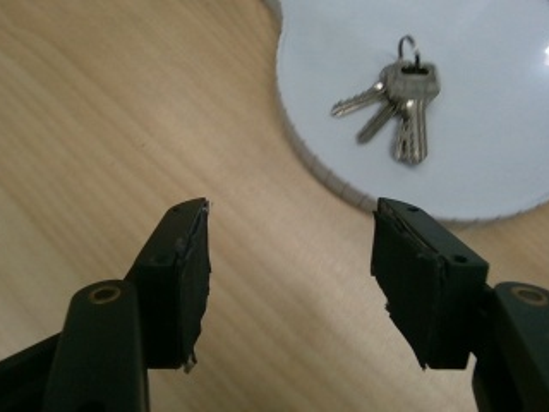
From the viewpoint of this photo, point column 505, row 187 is 7 in away.
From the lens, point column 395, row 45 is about 8 in away.
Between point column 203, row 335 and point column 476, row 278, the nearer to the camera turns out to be point column 476, row 278.
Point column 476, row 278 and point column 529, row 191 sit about 5 in from each other.
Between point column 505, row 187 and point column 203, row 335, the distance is 6 in.
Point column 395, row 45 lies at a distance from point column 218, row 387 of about 8 in.
